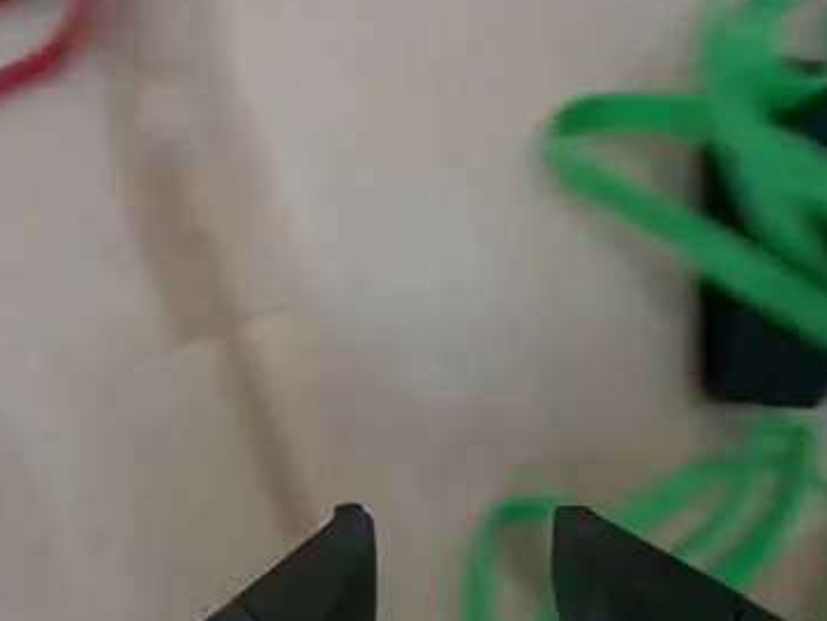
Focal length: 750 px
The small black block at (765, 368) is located 54 mm from the end effector's fingertips.
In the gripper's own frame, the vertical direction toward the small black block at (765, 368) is up.
